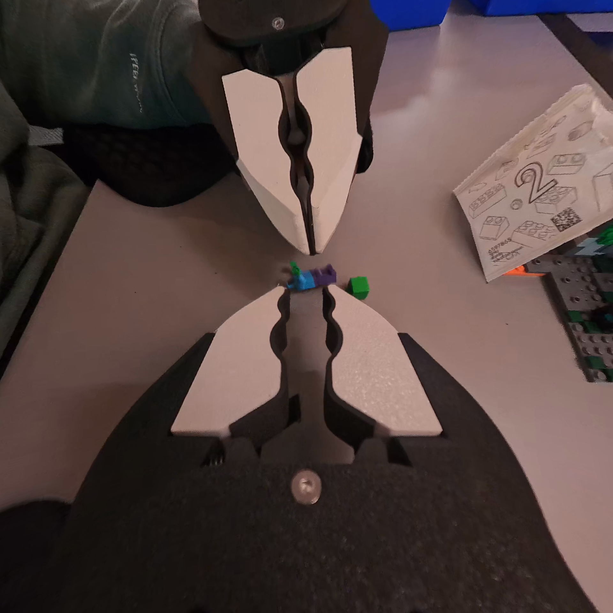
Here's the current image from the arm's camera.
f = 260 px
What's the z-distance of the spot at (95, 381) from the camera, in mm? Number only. 161
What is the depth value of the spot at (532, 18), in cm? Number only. 39.8
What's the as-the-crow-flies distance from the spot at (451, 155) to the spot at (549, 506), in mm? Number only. 286
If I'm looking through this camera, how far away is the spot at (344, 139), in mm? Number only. 117
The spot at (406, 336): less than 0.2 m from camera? Yes.
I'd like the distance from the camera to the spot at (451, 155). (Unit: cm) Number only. 25.9
